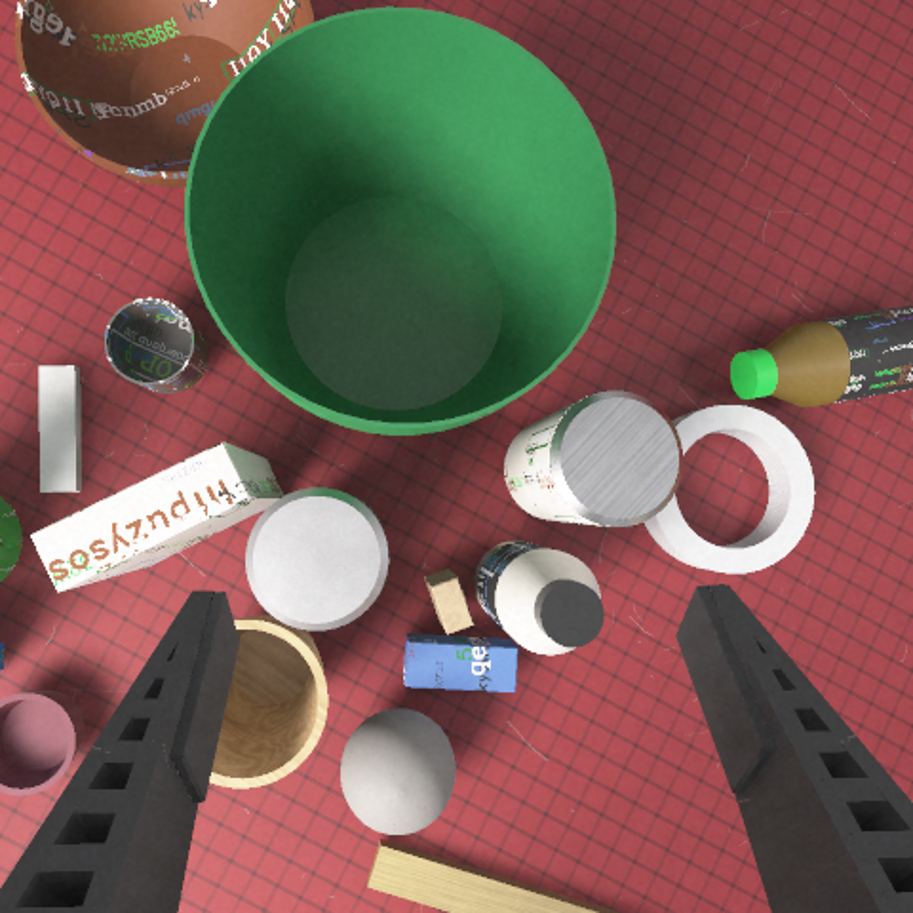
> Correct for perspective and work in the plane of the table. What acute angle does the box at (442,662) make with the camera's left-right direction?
About 4°.
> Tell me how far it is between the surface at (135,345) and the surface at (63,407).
About 2.3 inches.
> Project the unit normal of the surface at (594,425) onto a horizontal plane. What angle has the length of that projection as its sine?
About 0°.
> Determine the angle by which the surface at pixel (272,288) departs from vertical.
About 22°.
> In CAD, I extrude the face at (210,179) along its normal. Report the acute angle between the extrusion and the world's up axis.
About 89°.
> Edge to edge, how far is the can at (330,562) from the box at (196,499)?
About 0.3 inches.
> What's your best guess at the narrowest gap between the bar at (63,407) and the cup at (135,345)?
About 1.2 inches.
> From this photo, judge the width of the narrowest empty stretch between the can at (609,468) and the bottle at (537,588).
About 0.7 inches.
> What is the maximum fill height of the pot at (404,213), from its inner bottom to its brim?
About 5.4 inches.
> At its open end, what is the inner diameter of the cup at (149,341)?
About 1.9 inches.
